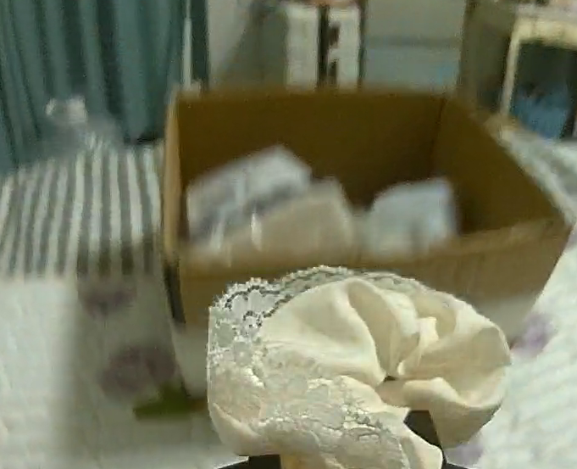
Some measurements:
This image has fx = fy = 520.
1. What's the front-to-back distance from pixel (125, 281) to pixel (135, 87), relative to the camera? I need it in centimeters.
170.9 cm
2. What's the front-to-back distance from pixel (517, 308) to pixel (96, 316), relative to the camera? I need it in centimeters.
5.5 cm
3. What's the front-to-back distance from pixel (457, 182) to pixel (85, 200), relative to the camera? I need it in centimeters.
7.2 cm
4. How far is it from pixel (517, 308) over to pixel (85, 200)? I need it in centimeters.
37.1 cm
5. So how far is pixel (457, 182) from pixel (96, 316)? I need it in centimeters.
27.9 cm
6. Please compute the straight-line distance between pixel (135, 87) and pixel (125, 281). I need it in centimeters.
190.4 cm
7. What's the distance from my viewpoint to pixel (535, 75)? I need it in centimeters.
212.6 cm
